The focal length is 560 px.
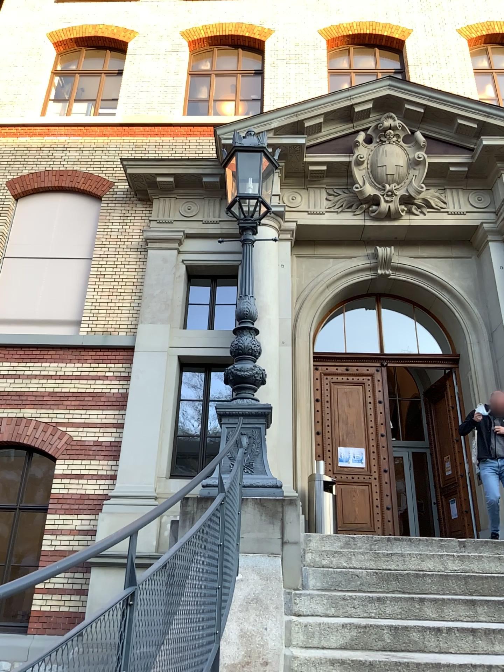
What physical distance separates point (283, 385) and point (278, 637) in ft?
7.18

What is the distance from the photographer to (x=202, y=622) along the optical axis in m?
2.35

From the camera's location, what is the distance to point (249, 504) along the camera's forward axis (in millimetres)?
4023

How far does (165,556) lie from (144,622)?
29cm

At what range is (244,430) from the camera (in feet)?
14.6

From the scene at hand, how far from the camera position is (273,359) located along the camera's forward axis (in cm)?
495

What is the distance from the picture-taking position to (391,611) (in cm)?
336

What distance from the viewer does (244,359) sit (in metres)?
4.77

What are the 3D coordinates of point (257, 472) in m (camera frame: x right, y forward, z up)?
(0.05, 4.39, -1.13)

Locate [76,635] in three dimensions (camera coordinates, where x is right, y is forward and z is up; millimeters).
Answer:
(-480, 1534, -841)

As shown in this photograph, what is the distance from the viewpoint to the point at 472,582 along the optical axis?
12.4 ft

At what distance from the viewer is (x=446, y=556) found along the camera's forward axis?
422 cm

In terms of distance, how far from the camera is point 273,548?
12.8ft

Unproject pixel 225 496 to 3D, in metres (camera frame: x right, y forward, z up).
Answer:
(-0.13, 2.82, -0.84)
